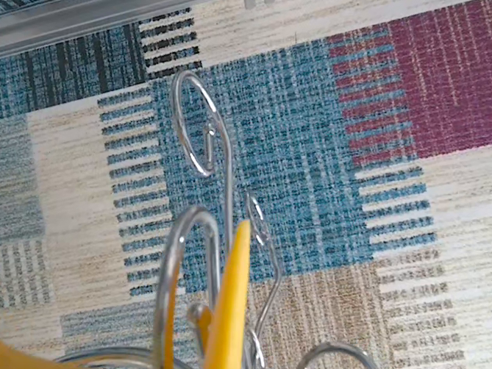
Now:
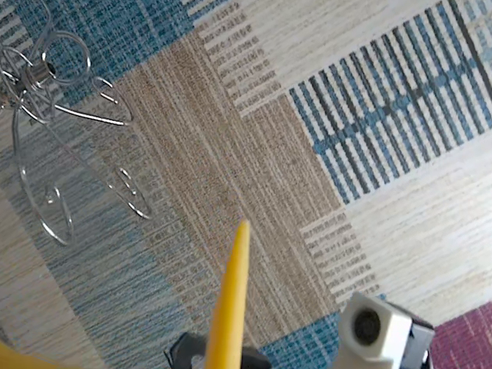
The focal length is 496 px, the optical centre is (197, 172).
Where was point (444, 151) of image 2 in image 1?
out of view
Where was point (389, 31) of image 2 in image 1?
out of view
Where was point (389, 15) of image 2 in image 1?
out of view
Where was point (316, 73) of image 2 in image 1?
out of view
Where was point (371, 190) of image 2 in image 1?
out of view
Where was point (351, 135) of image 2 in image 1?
out of view
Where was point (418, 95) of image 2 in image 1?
out of view
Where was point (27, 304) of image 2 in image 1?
out of view
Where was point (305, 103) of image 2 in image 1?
out of view
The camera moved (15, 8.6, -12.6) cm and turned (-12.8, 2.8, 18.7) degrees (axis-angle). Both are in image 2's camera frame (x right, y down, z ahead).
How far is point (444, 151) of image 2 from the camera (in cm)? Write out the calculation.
Match in image 1: out of view, so can't triangulate
Estimated depth: about 61.6 cm
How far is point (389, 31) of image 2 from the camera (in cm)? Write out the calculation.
Match in image 1: out of view, so can't triangulate
Estimated depth: about 59.3 cm
